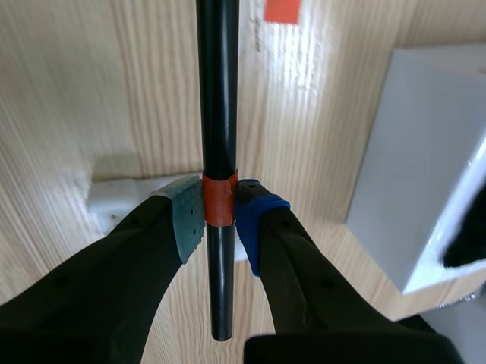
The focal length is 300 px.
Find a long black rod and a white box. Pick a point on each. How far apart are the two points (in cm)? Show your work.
Long black rod: at (218, 15), depth ≈ 8.0 cm
White box: at (422, 174), depth ≈ 17.7 cm
Offset in the image plane ≈ 12.0 cm
Depth offset = 17.7 − 8.0 = 9.7 cm
Total distance = √(offset in the image plane² + depth offset²) = √(12.0² + 9.7²) = 15.4 cm
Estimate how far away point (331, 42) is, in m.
0.173
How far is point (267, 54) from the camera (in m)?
0.167
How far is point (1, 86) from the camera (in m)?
0.138
